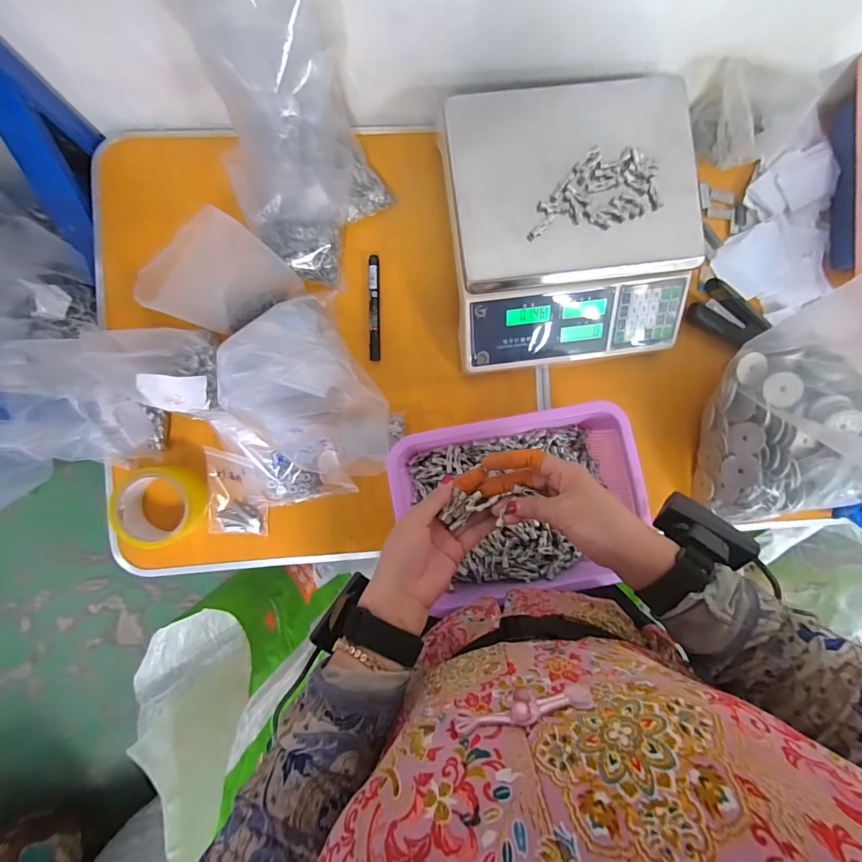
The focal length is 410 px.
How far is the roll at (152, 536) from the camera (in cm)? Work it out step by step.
Edge pixels: (109, 506), (207, 506)
Physical size across the line of sight ≈ 12.2 cm
Size in the image = 207 - 109 = 98 px
Depth = focal length · physical size / size in the image = 410 · 12.2 / 98 = 51.0 cm
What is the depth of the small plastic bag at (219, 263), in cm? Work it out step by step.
Edge pixels: (203, 208), (296, 297)
Physical size across the line of sight ≈ 14.6 cm
Size in the image = √((296 - 203)² + (297 - 208)²) = 129 px
Depth = focal length · physical size / size in the image = 410 · 14.6 / 129 = 46.4 cm
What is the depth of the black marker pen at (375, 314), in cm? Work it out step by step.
Edge pixels: (374, 253), (375, 362)
Physical size across the line of sight ≈ 14.7 cm
Size in the image = √((375 - 374)² + (362 - 253)²) = 109 px
Depth = focal length · physical size / size in the image = 410 · 14.7 / 109 = 55.3 cm
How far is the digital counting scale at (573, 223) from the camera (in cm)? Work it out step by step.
Edge pixels: (559, 85), (588, 360)
Physical size across the line of sight ≈ 34.5 cm
Size in the image = √((588 - 559)² + (360 - 85)²) = 277 px
Depth = focal length · physical size / size in the image = 410 · 34.5 / 277 = 51.1 cm
